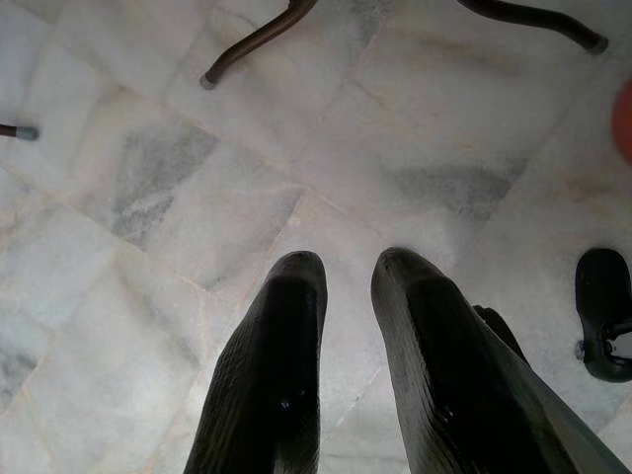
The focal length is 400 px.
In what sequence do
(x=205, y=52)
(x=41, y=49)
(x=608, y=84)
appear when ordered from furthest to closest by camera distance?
1. (x=41, y=49)
2. (x=205, y=52)
3. (x=608, y=84)

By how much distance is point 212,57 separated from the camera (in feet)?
2.345

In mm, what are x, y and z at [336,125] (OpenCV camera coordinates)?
(28, -181, 667)

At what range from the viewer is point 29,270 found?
777 mm

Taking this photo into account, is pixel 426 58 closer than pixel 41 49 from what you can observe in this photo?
Yes

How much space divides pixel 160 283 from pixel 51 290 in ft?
0.749

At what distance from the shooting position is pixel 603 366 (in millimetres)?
578

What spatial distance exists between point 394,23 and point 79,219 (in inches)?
25.93

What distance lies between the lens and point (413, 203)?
2.119ft

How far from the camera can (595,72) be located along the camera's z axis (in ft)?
1.972

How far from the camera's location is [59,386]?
0.757 meters

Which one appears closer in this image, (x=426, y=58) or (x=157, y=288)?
(x=426, y=58)

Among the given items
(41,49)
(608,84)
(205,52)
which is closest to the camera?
(608,84)

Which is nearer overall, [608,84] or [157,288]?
[608,84]

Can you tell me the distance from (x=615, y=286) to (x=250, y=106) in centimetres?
62.5

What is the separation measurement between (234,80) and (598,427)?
786mm

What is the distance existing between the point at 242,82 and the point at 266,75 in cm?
4.4

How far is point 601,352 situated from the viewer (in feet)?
1.890

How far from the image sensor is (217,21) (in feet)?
2.348

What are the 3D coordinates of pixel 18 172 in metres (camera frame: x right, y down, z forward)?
(-0.594, -0.126, 0.800)

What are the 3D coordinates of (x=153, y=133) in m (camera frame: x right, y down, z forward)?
(-0.299, -0.185, 0.733)

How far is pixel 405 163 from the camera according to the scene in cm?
64.8

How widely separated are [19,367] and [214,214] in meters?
0.492
